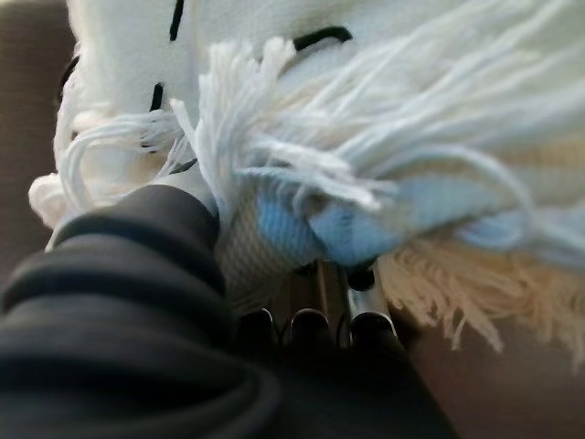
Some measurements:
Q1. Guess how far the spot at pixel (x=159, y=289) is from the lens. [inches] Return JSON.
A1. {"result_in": 1.8}

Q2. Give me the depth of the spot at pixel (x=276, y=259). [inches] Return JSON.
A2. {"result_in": 3.0}

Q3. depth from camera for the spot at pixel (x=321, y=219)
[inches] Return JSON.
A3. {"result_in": 2.8}

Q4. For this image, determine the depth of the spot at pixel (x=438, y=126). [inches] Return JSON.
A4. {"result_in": 2.5}

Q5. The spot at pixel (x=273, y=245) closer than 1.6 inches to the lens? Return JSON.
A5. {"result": false}

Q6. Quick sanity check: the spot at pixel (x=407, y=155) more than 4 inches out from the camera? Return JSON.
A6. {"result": false}

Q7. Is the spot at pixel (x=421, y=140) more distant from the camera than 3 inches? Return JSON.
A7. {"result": false}

